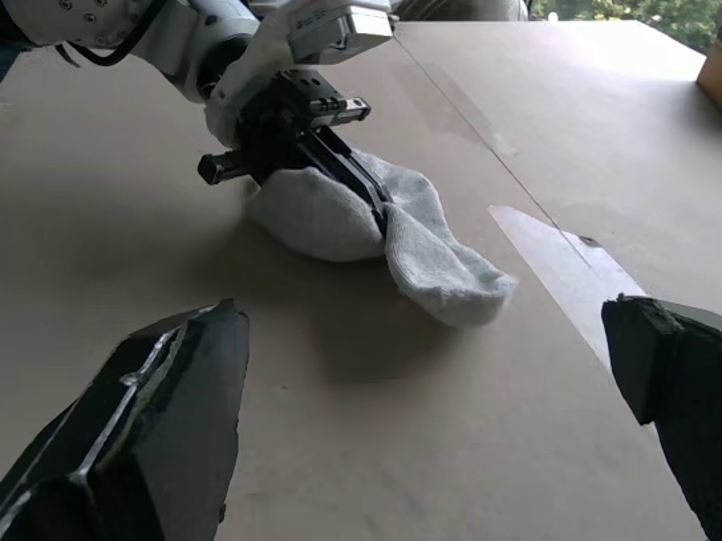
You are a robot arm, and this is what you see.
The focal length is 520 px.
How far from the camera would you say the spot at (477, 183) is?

~35.6 centimetres

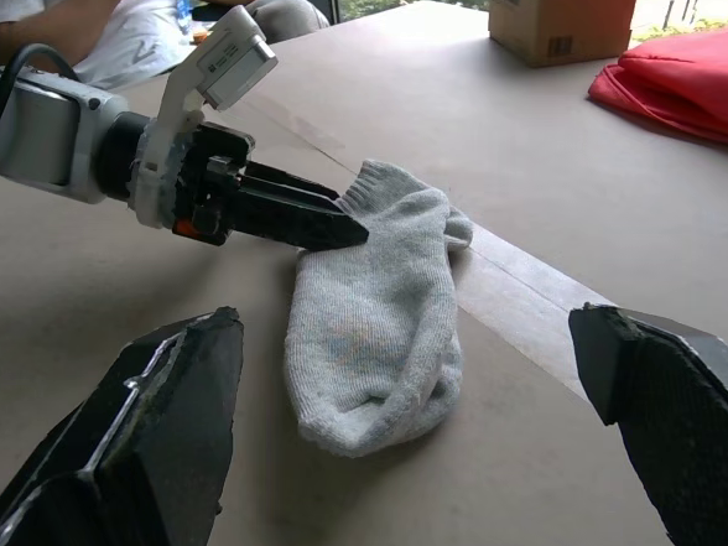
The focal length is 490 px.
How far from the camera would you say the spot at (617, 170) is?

~32.6 centimetres

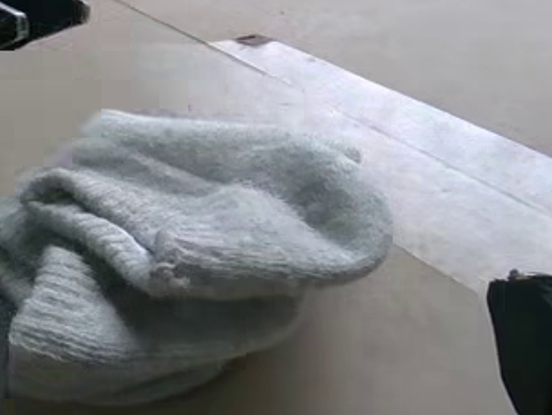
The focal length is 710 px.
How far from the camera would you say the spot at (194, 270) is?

~15.5 centimetres

